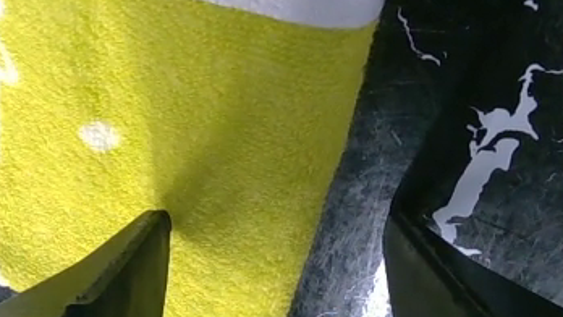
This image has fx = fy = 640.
Project the fingertip-to-towel @ [34, 39] vector onto the approach axis: how long is it?
2.4 centimetres.
Can you confirm the towel @ [34, 39] lies to the right of the end effector?
Nope
